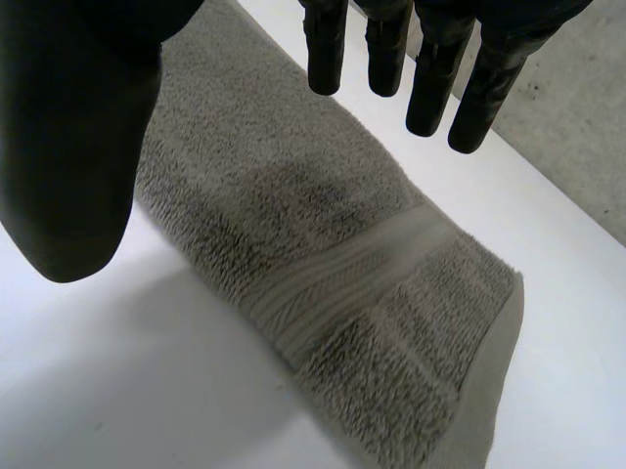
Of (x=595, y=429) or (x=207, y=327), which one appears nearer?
(x=207, y=327)

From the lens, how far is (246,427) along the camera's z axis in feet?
0.456

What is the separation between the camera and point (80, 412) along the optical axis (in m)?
0.122

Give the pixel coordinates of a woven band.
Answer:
(342, 283)

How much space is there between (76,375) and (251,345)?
0.062 meters

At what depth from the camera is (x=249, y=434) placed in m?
0.138

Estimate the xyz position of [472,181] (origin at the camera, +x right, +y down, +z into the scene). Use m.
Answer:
(0.173, -0.053, 0.406)

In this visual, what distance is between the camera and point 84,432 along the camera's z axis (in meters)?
0.120

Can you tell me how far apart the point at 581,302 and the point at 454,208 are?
0.138m

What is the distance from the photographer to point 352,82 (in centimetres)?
41.8

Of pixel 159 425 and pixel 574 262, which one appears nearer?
pixel 159 425

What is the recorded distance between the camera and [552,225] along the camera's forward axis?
437 millimetres

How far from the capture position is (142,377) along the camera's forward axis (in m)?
0.135

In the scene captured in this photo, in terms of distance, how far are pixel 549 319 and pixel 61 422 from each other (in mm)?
310

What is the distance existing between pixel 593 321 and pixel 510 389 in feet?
0.526

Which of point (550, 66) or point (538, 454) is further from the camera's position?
point (550, 66)

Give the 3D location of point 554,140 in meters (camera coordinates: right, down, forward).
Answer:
(0.345, -0.129, 0.539)

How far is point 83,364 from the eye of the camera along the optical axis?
131 millimetres
